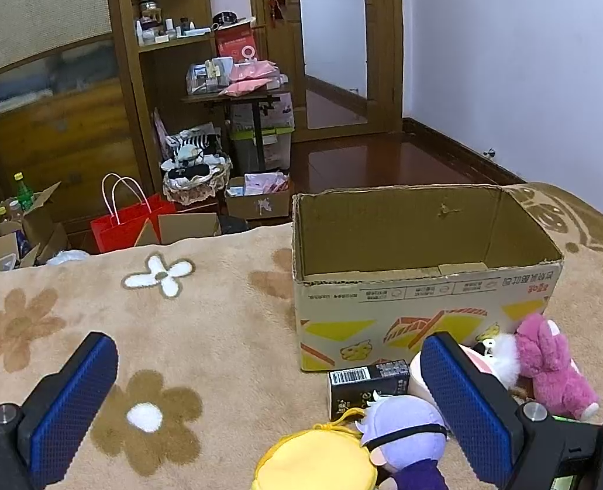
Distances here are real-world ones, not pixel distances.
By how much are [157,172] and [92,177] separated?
294 mm

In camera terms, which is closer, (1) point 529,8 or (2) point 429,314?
(2) point 429,314

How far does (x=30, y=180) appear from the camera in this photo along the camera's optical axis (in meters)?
1.19

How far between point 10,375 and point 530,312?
551 millimetres

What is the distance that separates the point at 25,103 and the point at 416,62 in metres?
2.11

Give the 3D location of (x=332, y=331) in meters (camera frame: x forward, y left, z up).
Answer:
(0.287, -0.026, -0.070)

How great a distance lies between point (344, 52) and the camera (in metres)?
1.90

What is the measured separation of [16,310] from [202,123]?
1.29 metres

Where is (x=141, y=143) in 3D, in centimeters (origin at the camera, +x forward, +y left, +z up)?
(122.2, 59.8, 38.1)

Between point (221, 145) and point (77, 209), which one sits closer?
point (77, 209)

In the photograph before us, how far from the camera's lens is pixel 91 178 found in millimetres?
1281

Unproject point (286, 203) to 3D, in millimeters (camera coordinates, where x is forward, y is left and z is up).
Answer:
(1350, 54, 157)

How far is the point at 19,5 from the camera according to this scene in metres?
0.77

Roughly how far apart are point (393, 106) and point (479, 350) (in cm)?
213.9

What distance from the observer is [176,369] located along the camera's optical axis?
326mm

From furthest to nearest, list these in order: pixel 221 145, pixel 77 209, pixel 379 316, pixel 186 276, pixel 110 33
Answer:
pixel 221 145 > pixel 77 209 > pixel 110 33 > pixel 186 276 > pixel 379 316

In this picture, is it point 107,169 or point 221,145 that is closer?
point 107,169

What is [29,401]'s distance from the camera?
0.201ft

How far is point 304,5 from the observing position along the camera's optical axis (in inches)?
66.37

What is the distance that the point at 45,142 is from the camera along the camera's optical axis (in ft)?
3.77

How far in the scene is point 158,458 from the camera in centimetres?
24.4

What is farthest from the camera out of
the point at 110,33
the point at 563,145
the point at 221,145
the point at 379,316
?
the point at 221,145

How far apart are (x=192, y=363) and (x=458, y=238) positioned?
1.086 feet
